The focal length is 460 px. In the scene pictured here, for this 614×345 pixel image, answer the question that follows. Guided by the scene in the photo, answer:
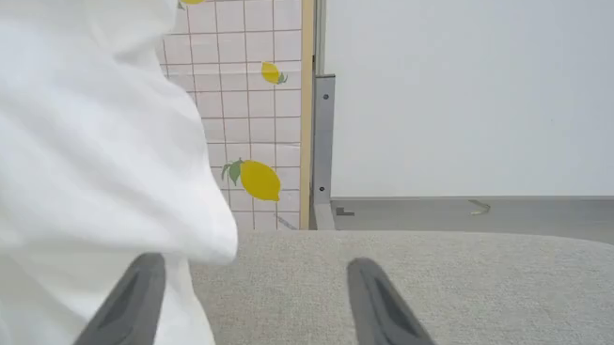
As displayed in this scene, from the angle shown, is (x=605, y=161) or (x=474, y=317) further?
(x=605, y=161)

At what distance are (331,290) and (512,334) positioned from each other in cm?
12.3

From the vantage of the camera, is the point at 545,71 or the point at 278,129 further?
the point at 545,71

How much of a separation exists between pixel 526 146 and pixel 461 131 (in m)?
0.151

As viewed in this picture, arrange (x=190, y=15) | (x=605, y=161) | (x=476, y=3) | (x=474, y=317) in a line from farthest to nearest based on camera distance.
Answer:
(x=605, y=161) → (x=476, y=3) → (x=190, y=15) → (x=474, y=317)

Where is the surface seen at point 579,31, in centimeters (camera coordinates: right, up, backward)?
(54.4, 27.9, -104.4)

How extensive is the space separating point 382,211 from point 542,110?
404 millimetres

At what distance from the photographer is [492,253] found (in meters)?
0.421

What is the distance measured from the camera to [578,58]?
1.065 m

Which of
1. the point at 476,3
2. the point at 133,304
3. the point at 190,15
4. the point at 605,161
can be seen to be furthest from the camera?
the point at 605,161

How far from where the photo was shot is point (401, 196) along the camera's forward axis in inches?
46.24

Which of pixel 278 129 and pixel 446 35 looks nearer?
pixel 278 129

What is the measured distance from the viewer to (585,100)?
3.599 feet

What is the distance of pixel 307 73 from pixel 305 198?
247 millimetres

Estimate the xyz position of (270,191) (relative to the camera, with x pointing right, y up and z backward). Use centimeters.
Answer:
(-7.3, -3.9, -95.0)

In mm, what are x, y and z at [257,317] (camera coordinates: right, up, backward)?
(-34, -102, -318)

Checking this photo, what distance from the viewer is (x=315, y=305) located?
0.335 m

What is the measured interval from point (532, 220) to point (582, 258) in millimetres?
834

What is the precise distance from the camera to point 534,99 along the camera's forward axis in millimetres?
1094

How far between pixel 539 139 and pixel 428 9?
39.0 centimetres

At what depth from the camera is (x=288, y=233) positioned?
0.448 metres

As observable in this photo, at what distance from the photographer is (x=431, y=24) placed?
40.54 inches

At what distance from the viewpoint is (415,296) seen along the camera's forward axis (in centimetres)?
35.0
